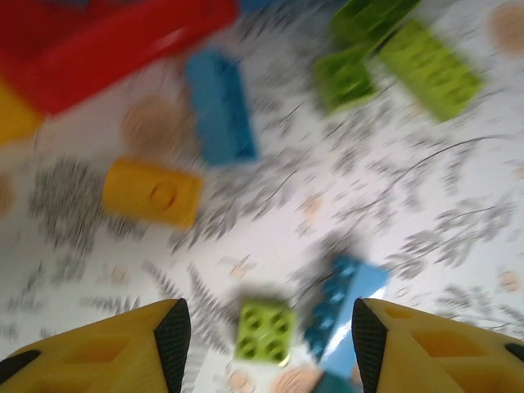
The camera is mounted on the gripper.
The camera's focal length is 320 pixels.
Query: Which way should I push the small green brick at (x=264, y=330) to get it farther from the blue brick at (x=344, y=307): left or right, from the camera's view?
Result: Left.
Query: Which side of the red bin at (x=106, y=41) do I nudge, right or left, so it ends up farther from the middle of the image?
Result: Right.
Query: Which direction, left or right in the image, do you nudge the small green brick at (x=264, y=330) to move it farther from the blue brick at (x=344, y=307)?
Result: Left.
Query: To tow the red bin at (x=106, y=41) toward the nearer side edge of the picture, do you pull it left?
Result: Yes.
